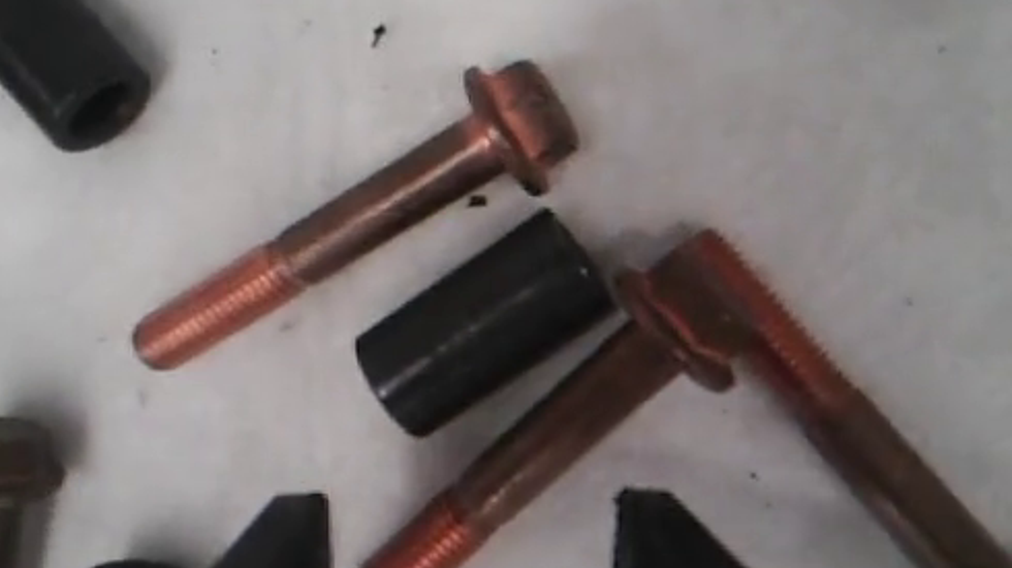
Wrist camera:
need width of the sleeve at (484, 321)
Answer in m. -> 0.017
I need the length of the sleeve at (484, 321). Answer in m. -> 0.036
How far is the bolt at (531, 461) away from the sleeve at (484, 321)? Answer in m. -> 0.021
